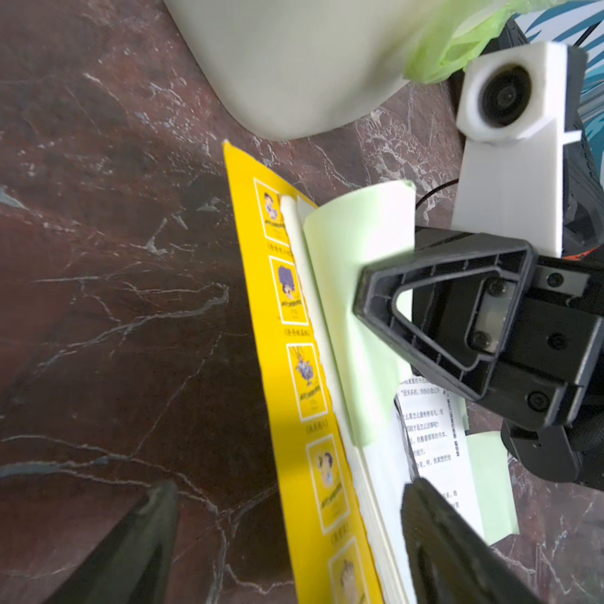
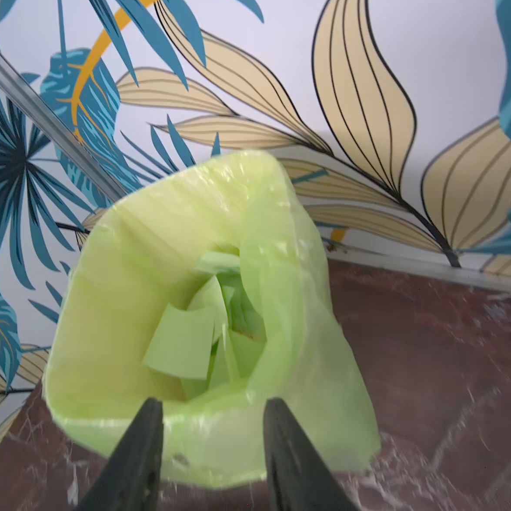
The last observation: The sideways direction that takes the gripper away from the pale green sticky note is right.
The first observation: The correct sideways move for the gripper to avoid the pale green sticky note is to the left.
